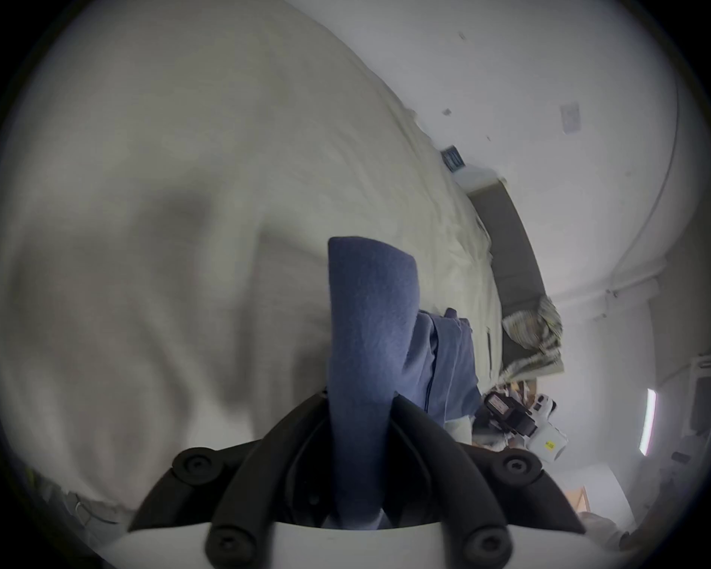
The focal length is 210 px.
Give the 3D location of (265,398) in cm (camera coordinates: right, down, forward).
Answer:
(-5.1, 6.5, 10.5)

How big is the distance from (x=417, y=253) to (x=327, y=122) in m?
0.216

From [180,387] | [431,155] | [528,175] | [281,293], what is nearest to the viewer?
[180,387]

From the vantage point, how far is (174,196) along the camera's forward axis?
0.269 ft

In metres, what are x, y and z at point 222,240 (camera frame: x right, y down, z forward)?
(-0.074, -0.025, 0.103)

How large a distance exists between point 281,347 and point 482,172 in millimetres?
1552

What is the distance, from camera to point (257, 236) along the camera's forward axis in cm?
12.1

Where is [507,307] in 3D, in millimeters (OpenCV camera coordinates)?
(757, 114, 888)

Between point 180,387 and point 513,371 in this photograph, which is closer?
point 180,387

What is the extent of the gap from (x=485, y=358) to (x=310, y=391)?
69.2 cm

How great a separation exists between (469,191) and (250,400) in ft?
5.195

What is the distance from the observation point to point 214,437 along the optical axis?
7.6cm

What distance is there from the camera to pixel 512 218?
3.249 feet

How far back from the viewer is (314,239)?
15.7 cm

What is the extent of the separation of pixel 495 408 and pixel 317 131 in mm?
491

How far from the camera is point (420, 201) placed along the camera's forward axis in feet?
1.244

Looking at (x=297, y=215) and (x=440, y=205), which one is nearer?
(x=297, y=215)

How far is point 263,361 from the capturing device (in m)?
0.109

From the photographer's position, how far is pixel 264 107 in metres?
0.134

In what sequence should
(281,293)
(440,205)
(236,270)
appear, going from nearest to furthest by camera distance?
(236,270)
(281,293)
(440,205)

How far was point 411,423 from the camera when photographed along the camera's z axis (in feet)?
0.213

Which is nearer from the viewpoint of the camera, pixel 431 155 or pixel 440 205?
pixel 440 205

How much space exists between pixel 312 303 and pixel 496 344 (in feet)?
3.060
